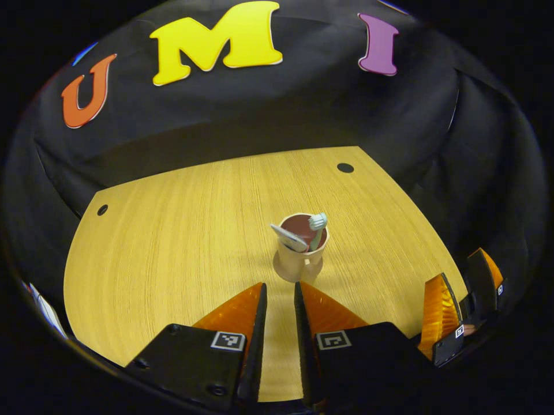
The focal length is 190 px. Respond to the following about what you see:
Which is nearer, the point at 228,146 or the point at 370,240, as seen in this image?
the point at 370,240

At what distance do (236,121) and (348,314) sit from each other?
19.78 inches

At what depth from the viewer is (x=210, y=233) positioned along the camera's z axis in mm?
343

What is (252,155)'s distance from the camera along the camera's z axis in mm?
529

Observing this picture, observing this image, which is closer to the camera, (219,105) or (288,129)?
(219,105)

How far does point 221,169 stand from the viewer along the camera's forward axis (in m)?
0.491

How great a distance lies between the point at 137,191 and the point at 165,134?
0.222 m

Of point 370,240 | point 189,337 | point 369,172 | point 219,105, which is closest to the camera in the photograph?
point 189,337

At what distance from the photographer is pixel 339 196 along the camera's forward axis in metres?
0.397

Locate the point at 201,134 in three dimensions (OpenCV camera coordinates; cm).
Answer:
(-20.7, -22.9, 44.0)

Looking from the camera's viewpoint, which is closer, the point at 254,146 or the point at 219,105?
the point at 219,105

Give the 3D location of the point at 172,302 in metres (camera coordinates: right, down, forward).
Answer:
(-0.181, 0.183, 0.240)

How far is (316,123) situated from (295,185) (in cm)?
23.4

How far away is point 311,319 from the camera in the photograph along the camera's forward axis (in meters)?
0.085

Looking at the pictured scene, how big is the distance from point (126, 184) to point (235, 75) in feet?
1.744

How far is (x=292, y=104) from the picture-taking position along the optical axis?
417 mm

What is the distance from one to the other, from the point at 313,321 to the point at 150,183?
600 millimetres

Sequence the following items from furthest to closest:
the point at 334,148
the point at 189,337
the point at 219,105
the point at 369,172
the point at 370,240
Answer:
1. the point at 334,148
2. the point at 369,172
3. the point at 219,105
4. the point at 370,240
5. the point at 189,337

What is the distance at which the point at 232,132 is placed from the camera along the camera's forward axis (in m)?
0.458

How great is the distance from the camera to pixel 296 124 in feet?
1.541

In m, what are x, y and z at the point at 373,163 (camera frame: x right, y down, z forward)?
(0.289, -0.151, 0.490)

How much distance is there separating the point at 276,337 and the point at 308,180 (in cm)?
37.8

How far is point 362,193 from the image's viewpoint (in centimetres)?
39.9
